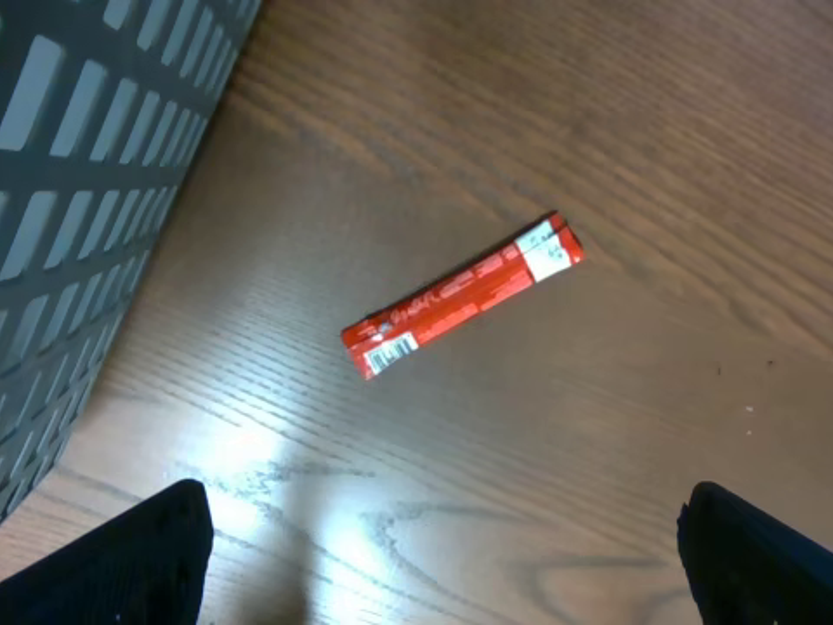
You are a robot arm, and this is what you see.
Q1. Which way would a fan aimed from the barcode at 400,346 at the red packet at 544,250 push the air, right or left as seen by the camera?
A1. right

Q2. If I tell you to grab whichever is farther right in the image, which do you take, the barcode or the red packet at 544,250?
A2. the red packet

